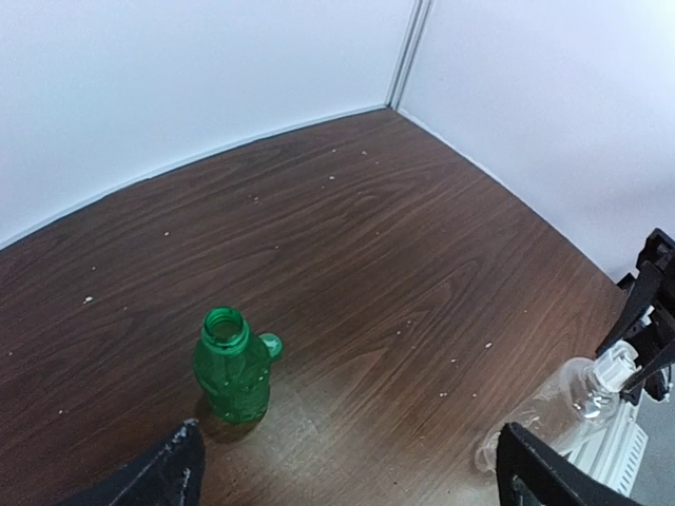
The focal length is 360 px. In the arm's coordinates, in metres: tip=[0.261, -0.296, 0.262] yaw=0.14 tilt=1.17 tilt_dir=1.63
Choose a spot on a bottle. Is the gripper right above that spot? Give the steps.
Bottle: pixel (233, 357)
Where the gripper would land: (296, 500)
Gap right in the picture ≈ -0.056 m
Gap up in the picture ≈ 0.078 m
Picture right, in the arm's axes = (cos(yaw), sin(yaw)) = (cos(0.14), sin(0.14)) = (0.990, 0.140)
Picture up, in the arm's axes = (-sin(yaw), cos(yaw)) = (-0.140, 0.990)
Move = gap right · picture right + gap up · picture up = -0.056 · (0.990, 0.140) + 0.078 · (-0.140, 0.990) = (-0.066, 0.069) m
Goal = tip + move = (0.261, -0.296) + (-0.066, 0.069) = (0.195, -0.227) m
Distance to move = √((-0.066)² + 0.069²) = 0.095 m
Lined up (within 0.02 m)? 0.095 ≥ 0.02, so no
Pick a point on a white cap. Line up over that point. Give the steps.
White cap: pixel (615, 366)
Where the gripper would land: (296, 500)
Gap right in the picture ≈ 0.207 m
Gap up in the picture ≈ 0.059 m
Picture right, in the arm's axes = (cos(yaw), sin(yaw)) = (cos(0.14), sin(0.14)) = (0.990, 0.140)
Picture up, in the arm's axes = (-sin(yaw), cos(yaw)) = (-0.140, 0.990)
Move = gap right · picture right + gap up · picture up = 0.207 · (0.990, 0.140) + 0.059 · (-0.140, 0.990) = (0.197, 0.087) m
Goal = tip + move = (0.261, -0.296) + (0.197, 0.087) = (0.458, -0.209) m
Distance to move = √(0.197² + 0.087²) = 0.215 m
Lined up before the move (within 0.02 m)? 0.215 ≥ 0.02, so no
